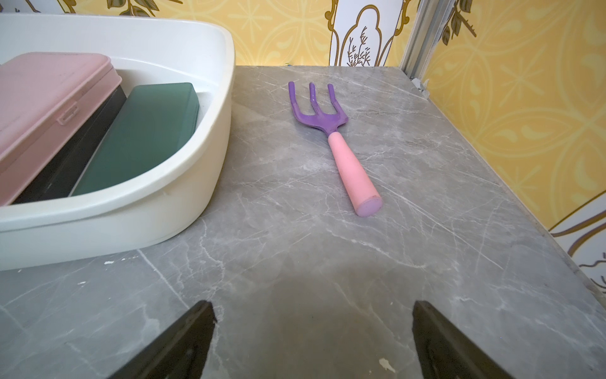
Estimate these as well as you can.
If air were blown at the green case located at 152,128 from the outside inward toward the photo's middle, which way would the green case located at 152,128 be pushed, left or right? right
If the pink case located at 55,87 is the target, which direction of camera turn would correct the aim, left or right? left
